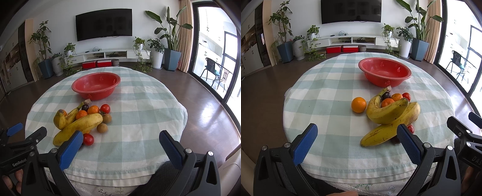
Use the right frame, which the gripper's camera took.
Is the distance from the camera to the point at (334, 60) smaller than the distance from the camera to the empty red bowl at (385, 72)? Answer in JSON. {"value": false}
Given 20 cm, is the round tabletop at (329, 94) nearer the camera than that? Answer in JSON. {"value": false}
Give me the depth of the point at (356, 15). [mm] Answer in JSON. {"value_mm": 1512}
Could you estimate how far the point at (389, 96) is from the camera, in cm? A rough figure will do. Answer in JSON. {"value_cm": 26}
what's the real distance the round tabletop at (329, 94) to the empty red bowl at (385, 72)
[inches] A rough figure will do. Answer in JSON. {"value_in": 10}
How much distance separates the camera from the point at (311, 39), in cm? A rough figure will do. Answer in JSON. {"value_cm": 160}
